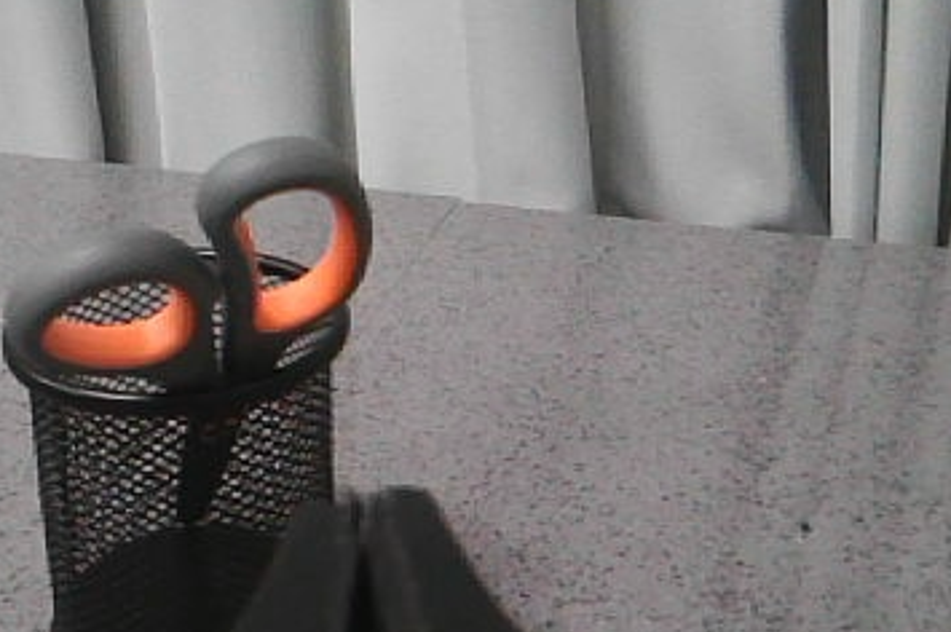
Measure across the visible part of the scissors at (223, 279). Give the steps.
Actual size ≈ 7.3 cm
Edge pixels: (68, 371), (363, 197)
Size in the image = √((363 − 68)² + (371 − 197)²) = 342 px
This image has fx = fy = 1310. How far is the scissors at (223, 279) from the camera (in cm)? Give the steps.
Depth = focal length × actual size / size in the image = 1310 × 7.3 / 342 = 28.0 cm
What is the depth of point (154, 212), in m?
0.67
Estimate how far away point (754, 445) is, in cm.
46.2
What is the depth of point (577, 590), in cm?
39.0
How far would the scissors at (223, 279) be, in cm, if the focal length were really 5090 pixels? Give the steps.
Depth = focal length × actual size / size in the image = 5090 × 7.3 / 342 = 108.6 cm
